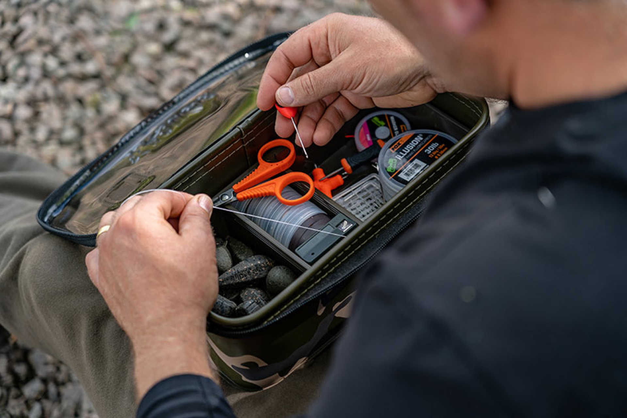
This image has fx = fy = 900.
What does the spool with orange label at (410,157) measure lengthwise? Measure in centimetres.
7.4 cm.
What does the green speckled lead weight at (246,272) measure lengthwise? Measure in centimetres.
5.1 cm.
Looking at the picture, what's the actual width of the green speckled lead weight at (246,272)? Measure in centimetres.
2.2 cm.
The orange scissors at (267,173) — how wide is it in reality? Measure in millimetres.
54 mm.
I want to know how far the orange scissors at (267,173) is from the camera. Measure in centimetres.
83.5 cm.
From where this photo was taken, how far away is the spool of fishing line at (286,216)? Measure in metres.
0.804 m.
